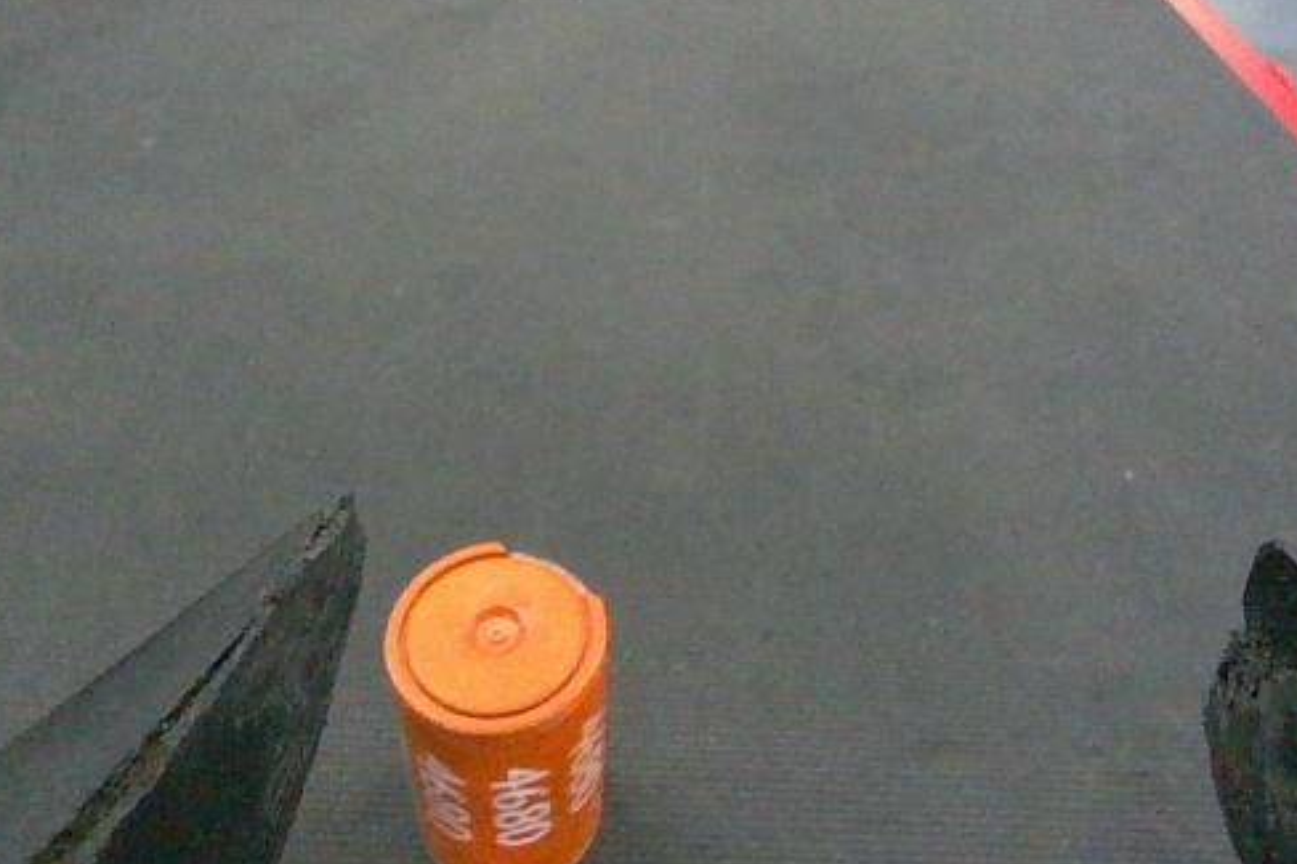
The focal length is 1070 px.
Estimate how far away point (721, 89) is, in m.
0.616
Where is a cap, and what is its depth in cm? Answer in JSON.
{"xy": [500, 719], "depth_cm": 20.6}
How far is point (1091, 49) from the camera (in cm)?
70.5
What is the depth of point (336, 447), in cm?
36.5
